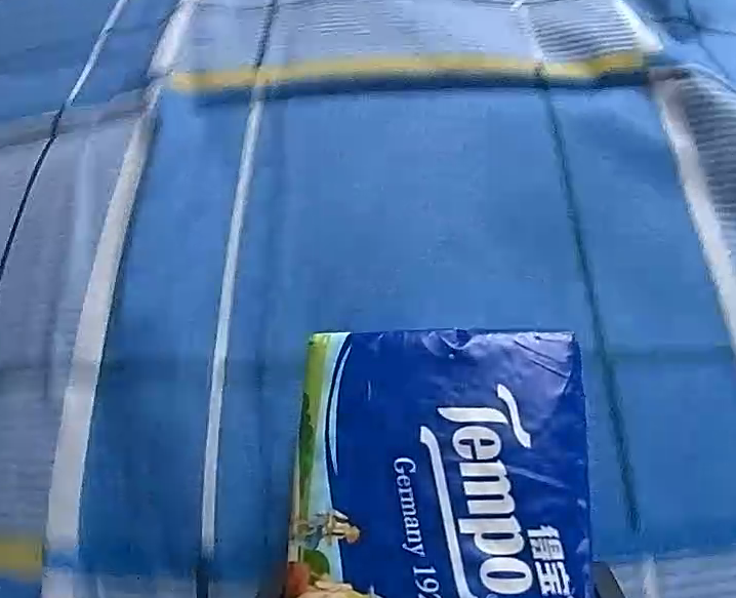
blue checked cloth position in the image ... (453, 185)
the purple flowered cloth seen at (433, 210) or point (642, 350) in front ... not in view
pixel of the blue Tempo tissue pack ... (453, 472)
